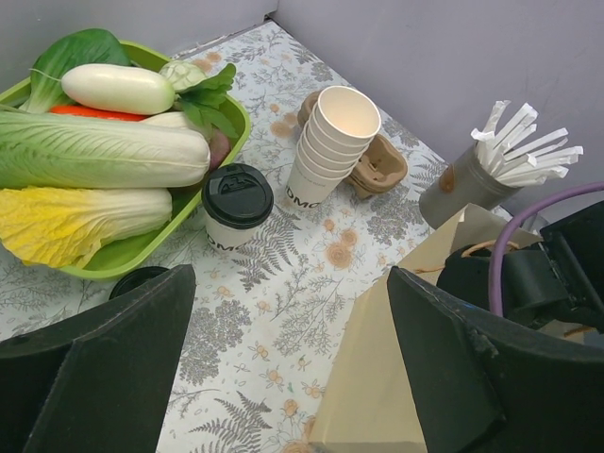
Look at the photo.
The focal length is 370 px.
Looking at this photo, is pixel (278, 46) or pixel (263, 292) farther from where the picture was taken?
=> pixel (278, 46)
which one closer to camera, pixel (233, 364) or pixel (376, 276)?
=> pixel (233, 364)
Which has more distance from the camera: pixel (105, 83) or pixel (514, 423)?
=> pixel (105, 83)
distance camera pixel (201, 405)
Give it in mm. Digits only.
=> 437
Please compute the straight-line distance between pixel (105, 83) and pixel (201, 405). Give it in mm. Digits only.
=> 409
